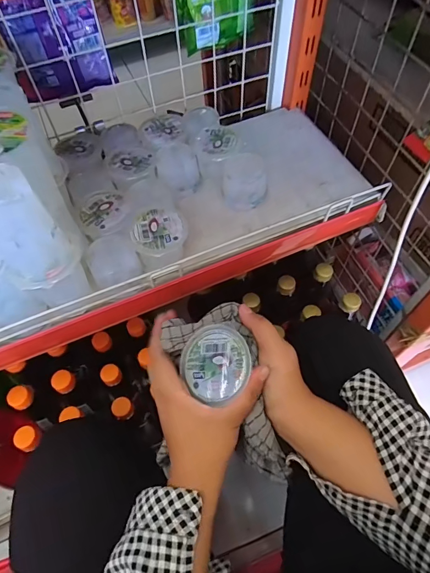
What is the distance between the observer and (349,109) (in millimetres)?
580

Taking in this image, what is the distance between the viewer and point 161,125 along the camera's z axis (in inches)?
21.37

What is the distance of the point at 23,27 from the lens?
0.492m

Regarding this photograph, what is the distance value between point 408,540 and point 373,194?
1.296 ft

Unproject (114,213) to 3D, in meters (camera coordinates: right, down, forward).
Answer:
(-0.123, -0.090, 0.458)

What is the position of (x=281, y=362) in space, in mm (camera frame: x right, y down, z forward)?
(60, 69, 341)

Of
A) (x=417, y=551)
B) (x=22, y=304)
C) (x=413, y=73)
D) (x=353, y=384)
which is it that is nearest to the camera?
(x=417, y=551)

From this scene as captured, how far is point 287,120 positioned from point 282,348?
0.425m

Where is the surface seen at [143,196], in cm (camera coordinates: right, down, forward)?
(-9.0, -11.5, 47.6)

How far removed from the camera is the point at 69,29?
513 millimetres

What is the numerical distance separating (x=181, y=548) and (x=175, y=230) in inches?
12.27

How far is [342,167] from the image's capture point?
551 millimetres

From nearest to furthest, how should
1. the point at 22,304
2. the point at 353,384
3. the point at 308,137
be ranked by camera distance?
the point at 353,384 < the point at 22,304 < the point at 308,137

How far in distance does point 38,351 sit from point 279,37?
591mm

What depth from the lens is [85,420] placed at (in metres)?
0.588

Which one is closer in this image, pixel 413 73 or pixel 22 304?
pixel 22 304

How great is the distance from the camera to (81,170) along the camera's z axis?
0.495 meters

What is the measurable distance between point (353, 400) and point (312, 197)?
0.950ft

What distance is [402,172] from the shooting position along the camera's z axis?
0.533 meters

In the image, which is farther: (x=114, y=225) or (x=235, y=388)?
(x=114, y=225)

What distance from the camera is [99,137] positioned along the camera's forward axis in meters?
0.534

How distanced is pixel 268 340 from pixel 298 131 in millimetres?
394

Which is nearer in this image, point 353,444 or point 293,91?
point 353,444
